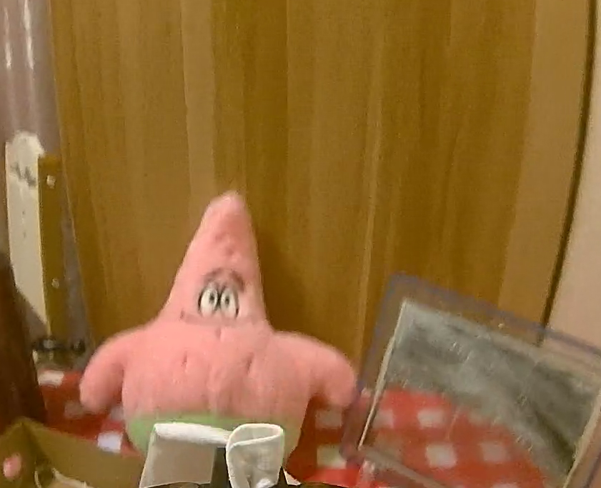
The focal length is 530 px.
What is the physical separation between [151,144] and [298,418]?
11.10 inches

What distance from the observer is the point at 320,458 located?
0.47m

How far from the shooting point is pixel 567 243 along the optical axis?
50.3 centimetres

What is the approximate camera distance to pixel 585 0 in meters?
0.41

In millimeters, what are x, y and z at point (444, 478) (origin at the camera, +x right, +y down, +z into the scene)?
(124, 190, 404)

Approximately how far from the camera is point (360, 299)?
1.753 ft

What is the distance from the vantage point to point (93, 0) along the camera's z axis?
432 mm

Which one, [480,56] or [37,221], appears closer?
[480,56]

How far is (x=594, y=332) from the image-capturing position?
434 millimetres

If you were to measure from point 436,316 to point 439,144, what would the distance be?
0.529ft

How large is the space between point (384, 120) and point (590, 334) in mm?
270

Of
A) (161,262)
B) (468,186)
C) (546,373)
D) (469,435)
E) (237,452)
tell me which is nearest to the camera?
(237,452)

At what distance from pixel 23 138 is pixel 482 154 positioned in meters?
0.94

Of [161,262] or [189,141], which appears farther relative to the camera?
[161,262]

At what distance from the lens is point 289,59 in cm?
45.2

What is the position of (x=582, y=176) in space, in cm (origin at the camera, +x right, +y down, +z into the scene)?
(27.7, -7.6, 47.4)

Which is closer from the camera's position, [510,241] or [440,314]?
[440,314]

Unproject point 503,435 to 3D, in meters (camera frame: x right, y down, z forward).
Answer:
(0.161, 0.142, 0.375)

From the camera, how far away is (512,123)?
463mm

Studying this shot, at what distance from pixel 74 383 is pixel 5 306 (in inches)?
6.88

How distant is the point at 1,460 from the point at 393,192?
42.7 centimetres

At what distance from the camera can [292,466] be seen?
0.46 metres

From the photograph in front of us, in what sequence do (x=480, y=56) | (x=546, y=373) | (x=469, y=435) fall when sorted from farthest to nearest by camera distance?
(x=480, y=56), (x=469, y=435), (x=546, y=373)
